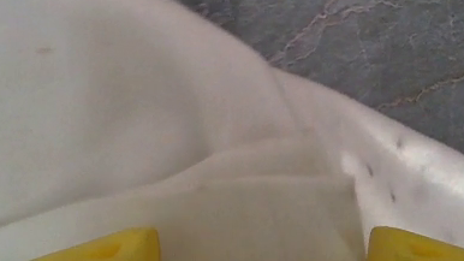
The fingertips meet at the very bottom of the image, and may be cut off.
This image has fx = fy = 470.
the white cloth near (x=59, y=108) lateral side vs the fingertips ... Left.
the white cloth near (x=59, y=108) up/down from approach axis (gripper frame) ... Up by 15 mm.
